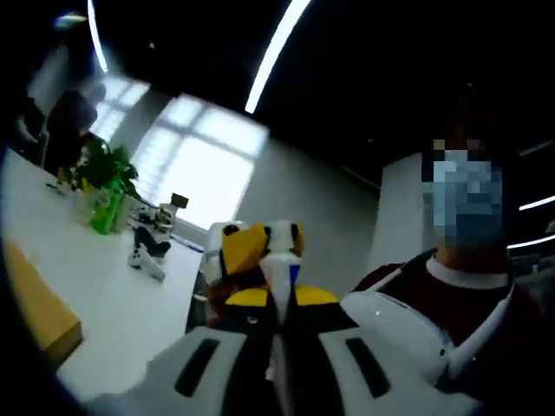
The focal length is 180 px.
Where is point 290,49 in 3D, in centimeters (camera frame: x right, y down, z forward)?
(8.3, -182.1, 152.9)

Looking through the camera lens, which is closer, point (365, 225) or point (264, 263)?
point (264, 263)

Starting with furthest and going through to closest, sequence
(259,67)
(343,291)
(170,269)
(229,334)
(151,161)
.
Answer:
(343,291) → (151,161) → (259,67) → (170,269) → (229,334)

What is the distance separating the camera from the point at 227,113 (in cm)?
251.3

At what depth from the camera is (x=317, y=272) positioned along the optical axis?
2.511 metres

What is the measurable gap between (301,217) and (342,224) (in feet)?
2.443

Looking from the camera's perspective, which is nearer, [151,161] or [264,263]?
[264,263]

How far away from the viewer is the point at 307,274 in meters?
2.456

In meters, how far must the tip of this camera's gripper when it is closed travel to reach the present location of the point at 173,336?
0.241

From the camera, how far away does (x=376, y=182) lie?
125.82 inches

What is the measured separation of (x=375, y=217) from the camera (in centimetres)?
306.9

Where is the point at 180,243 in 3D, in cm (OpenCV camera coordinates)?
(-83.0, 30.0, 128.9)

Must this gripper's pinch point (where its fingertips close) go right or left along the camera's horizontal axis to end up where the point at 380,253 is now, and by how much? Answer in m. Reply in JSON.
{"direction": "right", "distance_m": 1.262}

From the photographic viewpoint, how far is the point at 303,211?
2.625 metres

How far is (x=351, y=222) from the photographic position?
9.406ft

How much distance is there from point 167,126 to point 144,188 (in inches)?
38.86

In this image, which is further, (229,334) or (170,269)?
(170,269)

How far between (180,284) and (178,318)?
8.49 inches

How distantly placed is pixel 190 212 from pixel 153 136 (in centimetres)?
133.5

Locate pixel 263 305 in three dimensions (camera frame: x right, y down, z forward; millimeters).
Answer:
(-11, 53, 87)

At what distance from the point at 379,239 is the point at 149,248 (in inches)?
97.31

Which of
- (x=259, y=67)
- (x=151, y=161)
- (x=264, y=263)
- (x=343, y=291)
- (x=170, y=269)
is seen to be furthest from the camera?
(x=343, y=291)

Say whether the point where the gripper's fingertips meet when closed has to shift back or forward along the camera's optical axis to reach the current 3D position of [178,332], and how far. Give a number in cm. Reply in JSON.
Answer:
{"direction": "forward", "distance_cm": 8.7}

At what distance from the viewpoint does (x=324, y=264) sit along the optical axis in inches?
101.31

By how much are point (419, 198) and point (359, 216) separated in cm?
134.4

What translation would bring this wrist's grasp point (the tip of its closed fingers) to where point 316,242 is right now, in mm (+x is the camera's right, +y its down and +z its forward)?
(503, 479, 2477)

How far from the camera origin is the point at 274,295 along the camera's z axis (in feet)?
0.335
